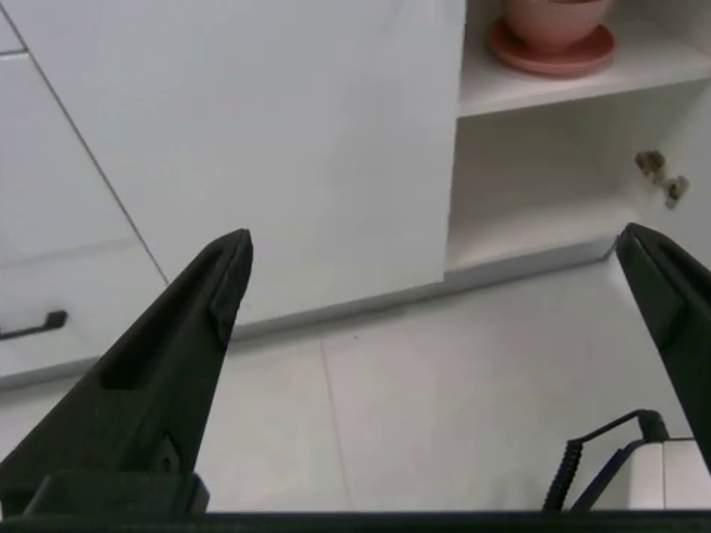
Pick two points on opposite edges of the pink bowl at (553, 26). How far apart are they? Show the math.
Real size ≈ 10.9 cm
Edges: (510, 26), (596, 26)
Apparent size = 596 − 510 = 86 px
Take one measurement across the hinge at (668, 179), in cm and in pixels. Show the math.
Real size ≈ 9.6 cm
Edges: (646, 151), (681, 197)
Apparent size = √((681 − 646)² + (197 − 151)²) = 58 px
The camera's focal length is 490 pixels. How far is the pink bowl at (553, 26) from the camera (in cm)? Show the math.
Depth = focal length × real size / apparent size = 490 × 10.9 / 86 = 62.1 cm
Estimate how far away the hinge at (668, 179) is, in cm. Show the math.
Depth = focal length × real size / apparent size = 490 × 9.6 / 58 = 81.1 cm
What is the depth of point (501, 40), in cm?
65.0
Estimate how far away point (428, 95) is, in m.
0.537
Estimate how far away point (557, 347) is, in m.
0.838
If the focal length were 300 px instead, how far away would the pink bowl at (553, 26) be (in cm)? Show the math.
Depth = focal length × real size / apparent size = 300 × 10.9 / 86 = 38.0 cm
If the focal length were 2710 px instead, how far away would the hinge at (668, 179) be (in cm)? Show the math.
Depth = focal length × real size / apparent size = 2710 × 9.6 / 58 = 448.6 cm
